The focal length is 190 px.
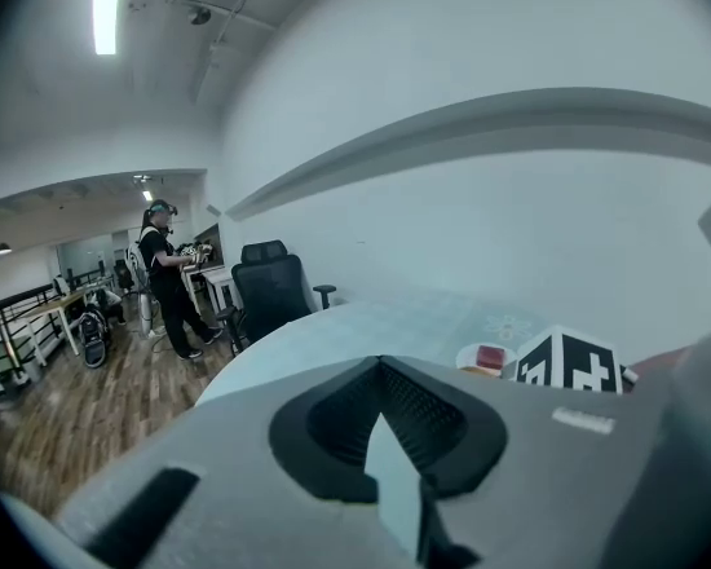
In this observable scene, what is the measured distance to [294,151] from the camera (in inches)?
40.15

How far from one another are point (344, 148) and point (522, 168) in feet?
2.58

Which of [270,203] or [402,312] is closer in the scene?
[402,312]

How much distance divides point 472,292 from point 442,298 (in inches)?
5.17

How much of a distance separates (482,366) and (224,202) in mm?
3004

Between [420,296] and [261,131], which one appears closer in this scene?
[420,296]

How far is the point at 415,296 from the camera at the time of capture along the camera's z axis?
2.757 ft

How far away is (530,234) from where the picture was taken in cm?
54.1

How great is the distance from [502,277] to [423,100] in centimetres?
74.0

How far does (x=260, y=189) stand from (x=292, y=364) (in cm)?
151.6

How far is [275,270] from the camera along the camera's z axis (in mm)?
1439

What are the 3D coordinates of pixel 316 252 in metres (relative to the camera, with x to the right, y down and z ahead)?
(-0.285, -0.226, 1.381)

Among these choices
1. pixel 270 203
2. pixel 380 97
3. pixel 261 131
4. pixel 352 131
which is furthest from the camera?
pixel 270 203

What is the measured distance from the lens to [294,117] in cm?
94.2

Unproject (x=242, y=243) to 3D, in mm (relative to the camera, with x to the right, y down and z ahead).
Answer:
(-1527, -522, 2408)

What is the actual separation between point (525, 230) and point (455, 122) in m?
0.51

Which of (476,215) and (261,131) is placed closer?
(476,215)

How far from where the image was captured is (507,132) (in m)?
0.47

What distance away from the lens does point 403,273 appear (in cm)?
95.4

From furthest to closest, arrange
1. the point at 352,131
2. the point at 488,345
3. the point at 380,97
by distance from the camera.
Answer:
the point at 352,131 > the point at 380,97 > the point at 488,345

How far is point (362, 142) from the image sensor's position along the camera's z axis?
2.559 feet

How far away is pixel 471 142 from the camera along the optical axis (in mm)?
568

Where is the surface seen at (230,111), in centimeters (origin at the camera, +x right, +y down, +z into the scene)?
(-156.1, -202.5, 162.1)
